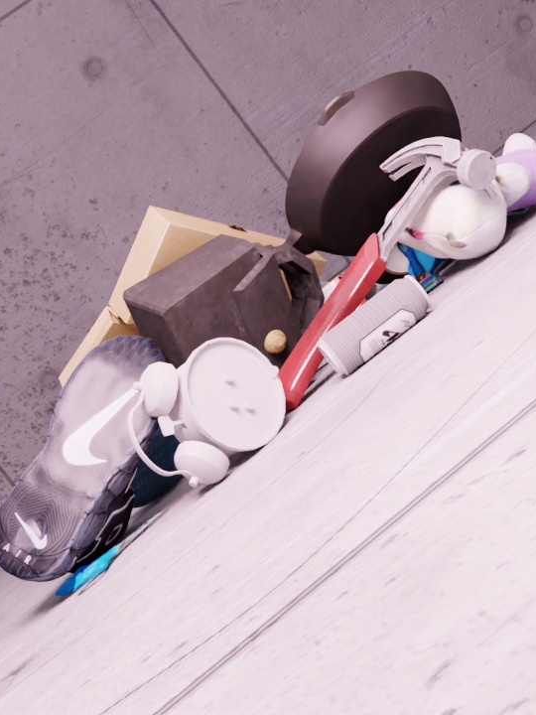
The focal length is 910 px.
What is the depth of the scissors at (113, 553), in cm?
83.6
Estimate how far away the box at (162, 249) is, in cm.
108.3
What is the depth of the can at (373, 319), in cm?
84.8
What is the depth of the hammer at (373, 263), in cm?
90.3
